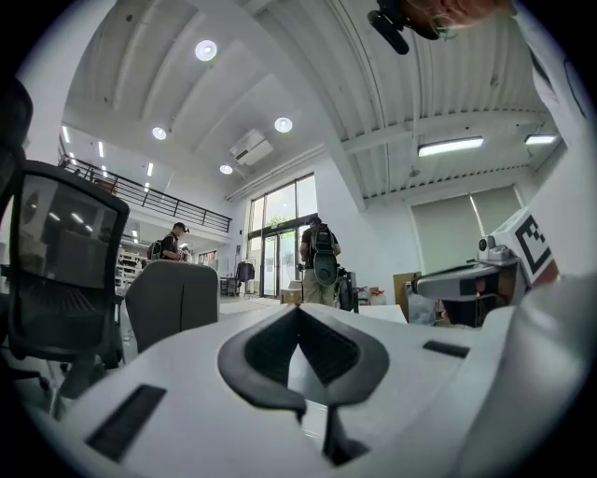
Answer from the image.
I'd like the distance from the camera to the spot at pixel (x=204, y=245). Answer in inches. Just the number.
264.8

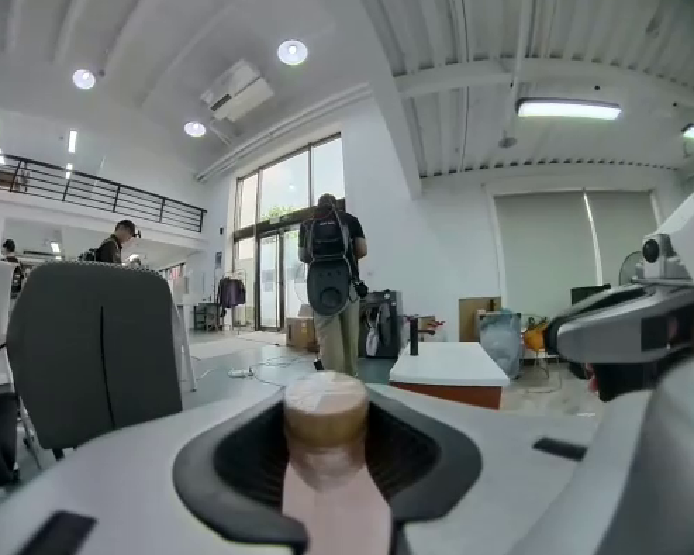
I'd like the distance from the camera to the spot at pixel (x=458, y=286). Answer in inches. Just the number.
122.3

